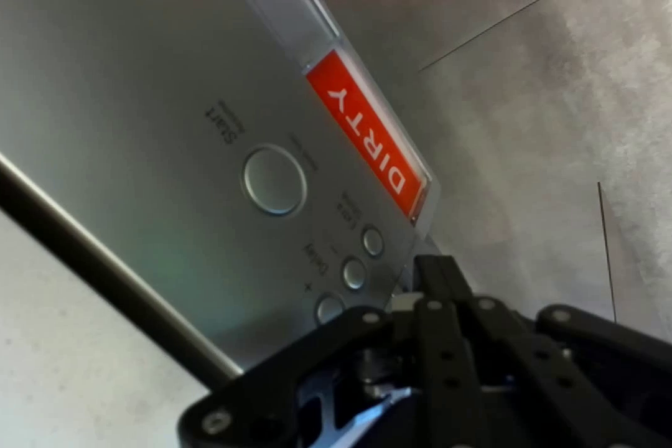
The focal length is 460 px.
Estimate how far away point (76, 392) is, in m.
0.093
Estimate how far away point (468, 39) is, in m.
0.719
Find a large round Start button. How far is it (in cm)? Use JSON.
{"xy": [275, 180], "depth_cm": 13.6}
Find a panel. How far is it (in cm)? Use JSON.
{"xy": [141, 94], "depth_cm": 11.4}
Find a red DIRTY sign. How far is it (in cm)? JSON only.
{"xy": [368, 134], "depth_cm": 19.2}
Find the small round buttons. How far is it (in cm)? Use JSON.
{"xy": [354, 274], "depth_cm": 15.1}
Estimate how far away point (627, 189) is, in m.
0.828
